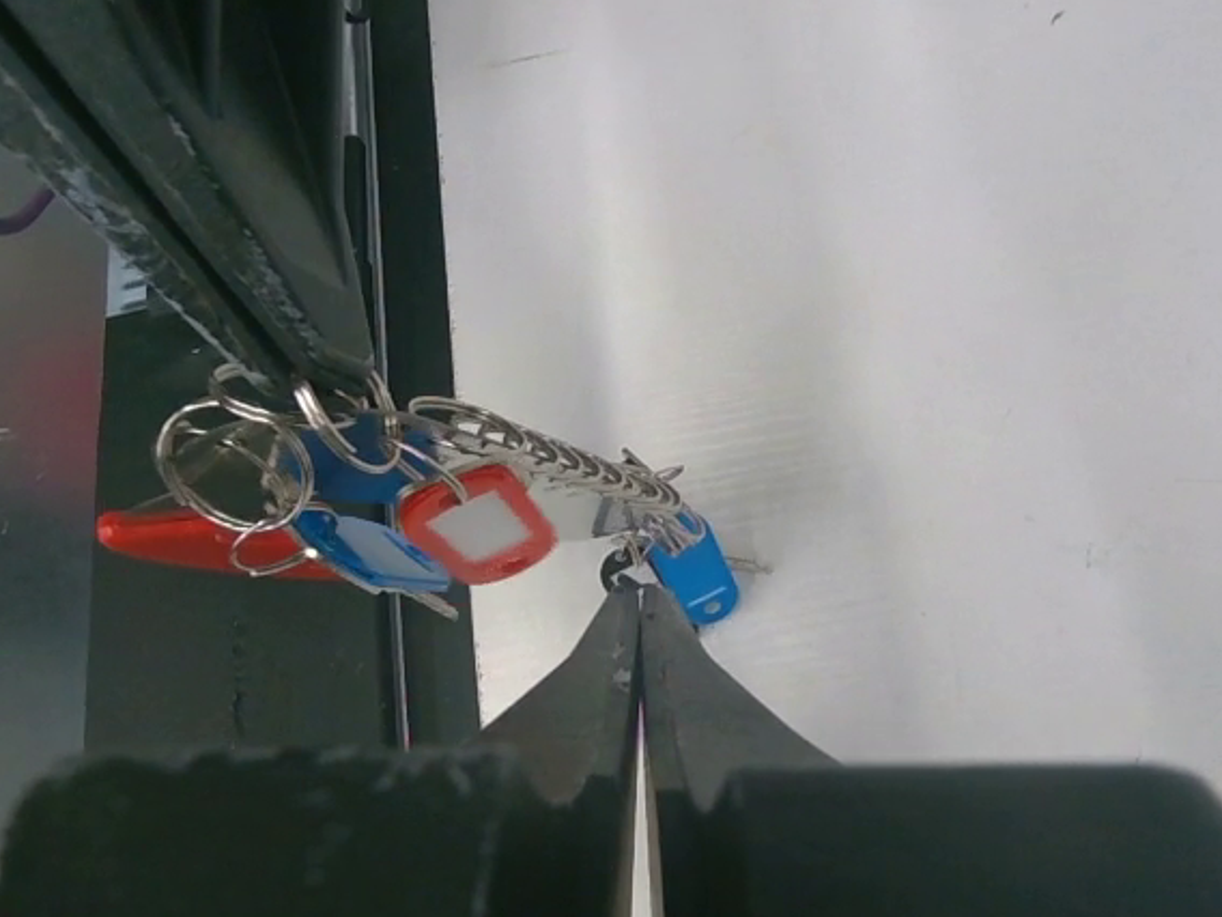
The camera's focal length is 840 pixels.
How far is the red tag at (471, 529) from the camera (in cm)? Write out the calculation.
Actual size ≈ 2.0 cm
Endpoints: (424, 551), (532, 502)
Size in the image = sqrt((532 - 424)^2 + (551 - 502)^2) = 119 px
Depth = focal length * actual size / size in the image = 840 * 2.0 / 119 = 14.1 cm
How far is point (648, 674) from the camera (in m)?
0.105
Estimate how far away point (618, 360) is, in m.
0.340
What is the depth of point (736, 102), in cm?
36.0
